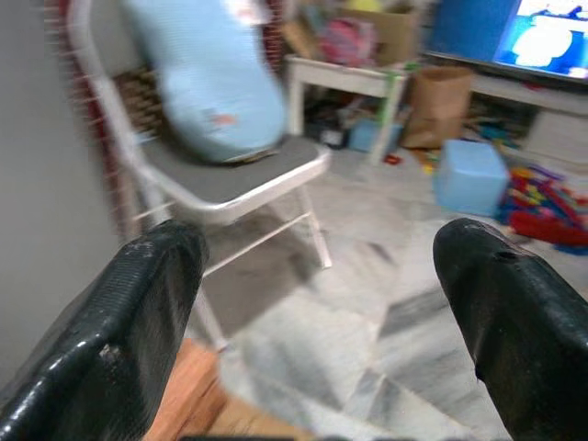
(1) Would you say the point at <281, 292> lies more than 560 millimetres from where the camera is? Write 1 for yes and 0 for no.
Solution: 1
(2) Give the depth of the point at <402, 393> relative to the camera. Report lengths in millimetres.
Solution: 880
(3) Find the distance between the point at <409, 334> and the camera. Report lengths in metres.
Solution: 1.003
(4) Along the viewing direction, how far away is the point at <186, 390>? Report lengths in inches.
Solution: 26.1
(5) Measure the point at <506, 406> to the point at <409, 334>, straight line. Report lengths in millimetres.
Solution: 1006
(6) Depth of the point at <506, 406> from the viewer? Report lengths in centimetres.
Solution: 7.3
